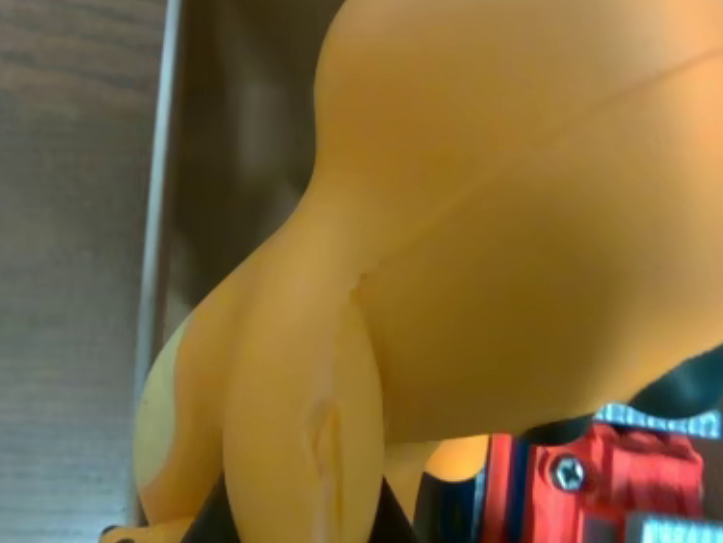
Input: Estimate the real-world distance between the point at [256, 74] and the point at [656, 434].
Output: 18.0 cm
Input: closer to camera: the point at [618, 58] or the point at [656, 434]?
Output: the point at [618, 58]
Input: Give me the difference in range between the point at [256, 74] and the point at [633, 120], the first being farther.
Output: 16.4 cm
